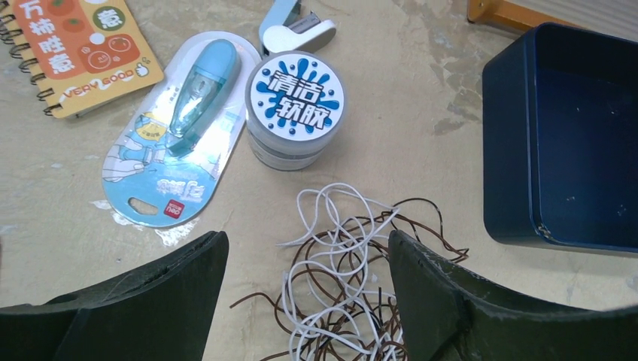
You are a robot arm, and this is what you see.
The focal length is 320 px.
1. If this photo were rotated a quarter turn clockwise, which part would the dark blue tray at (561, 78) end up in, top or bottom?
bottom
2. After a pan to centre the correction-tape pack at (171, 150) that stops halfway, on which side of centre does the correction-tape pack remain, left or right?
left
